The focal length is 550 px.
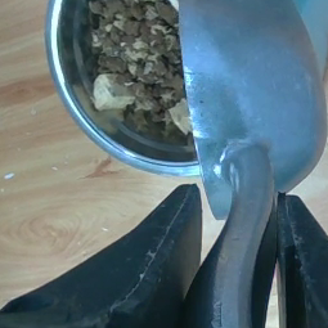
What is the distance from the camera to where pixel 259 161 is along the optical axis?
144 mm

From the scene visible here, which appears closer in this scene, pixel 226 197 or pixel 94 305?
pixel 94 305

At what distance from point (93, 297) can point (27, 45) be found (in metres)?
0.315

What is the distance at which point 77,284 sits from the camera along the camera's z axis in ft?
0.291

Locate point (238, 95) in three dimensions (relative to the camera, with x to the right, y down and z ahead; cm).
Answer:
(2.1, -1.9, 15.1)

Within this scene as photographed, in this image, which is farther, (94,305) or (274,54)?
(274,54)

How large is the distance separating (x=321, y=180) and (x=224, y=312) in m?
0.237

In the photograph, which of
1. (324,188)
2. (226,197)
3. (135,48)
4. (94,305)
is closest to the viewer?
(94,305)

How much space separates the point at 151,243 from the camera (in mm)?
107

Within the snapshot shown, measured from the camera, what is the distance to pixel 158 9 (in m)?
0.287

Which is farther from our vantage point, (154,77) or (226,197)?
(154,77)

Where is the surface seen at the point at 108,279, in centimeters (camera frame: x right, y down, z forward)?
(-0.8, 1.8, 9.0)

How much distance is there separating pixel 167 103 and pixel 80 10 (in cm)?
6.8

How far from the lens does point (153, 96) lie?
0.310 metres

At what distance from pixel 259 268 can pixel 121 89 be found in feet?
0.686

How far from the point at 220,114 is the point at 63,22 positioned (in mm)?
175

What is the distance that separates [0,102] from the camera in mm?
395

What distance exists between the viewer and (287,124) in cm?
15.4

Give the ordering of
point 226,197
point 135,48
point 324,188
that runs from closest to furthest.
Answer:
point 226,197
point 135,48
point 324,188

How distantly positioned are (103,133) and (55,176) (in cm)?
9.8

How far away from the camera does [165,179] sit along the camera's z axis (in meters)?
0.366

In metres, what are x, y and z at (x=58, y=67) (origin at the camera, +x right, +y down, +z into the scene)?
(-0.055, -0.052, 0.308)

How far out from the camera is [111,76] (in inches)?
12.25
